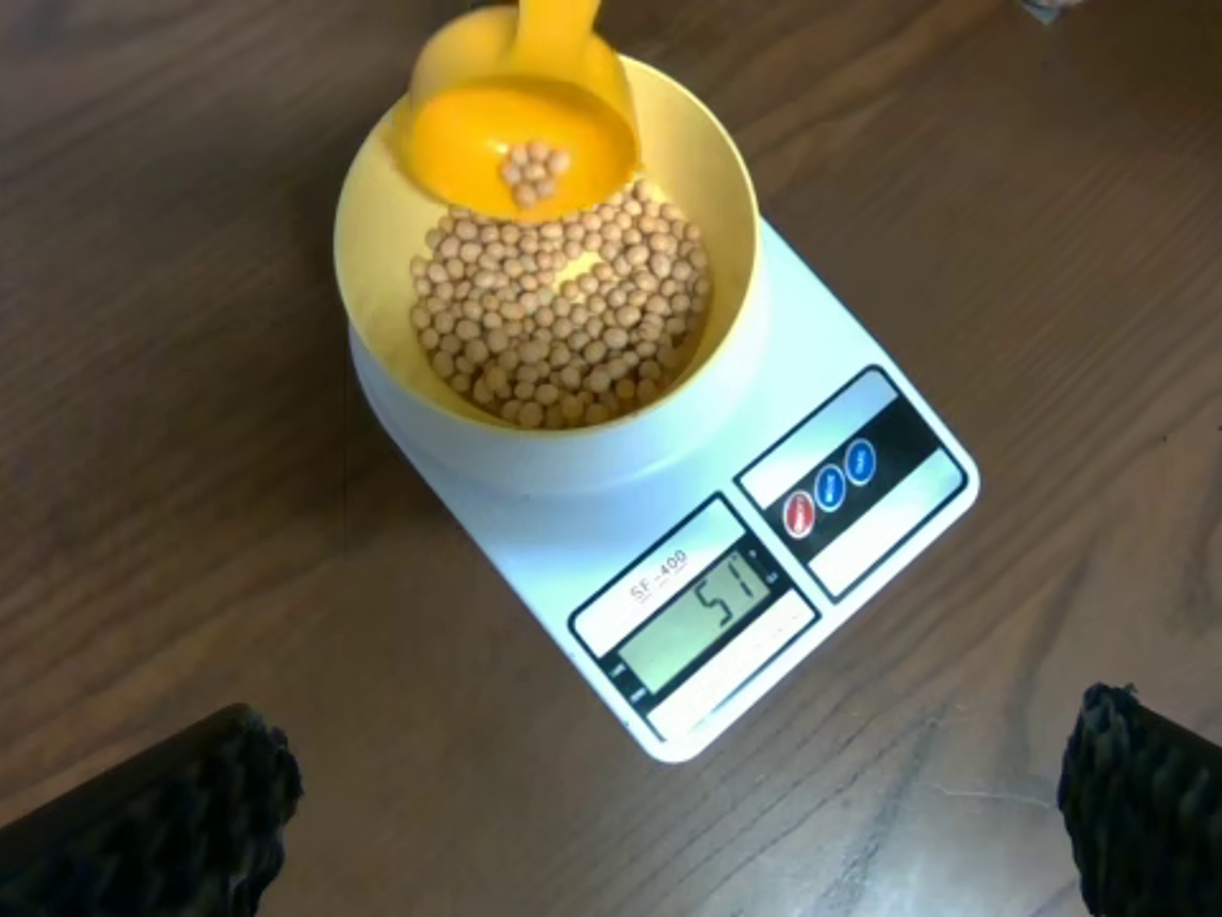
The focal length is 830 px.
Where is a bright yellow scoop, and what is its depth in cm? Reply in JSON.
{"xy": [518, 75], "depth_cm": 22.5}
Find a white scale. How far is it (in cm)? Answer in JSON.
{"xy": [688, 574], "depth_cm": 27.8}
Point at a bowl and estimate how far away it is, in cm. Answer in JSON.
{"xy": [518, 459], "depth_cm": 23.4}
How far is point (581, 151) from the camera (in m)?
0.253
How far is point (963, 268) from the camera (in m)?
0.331
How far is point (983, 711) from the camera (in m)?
0.293
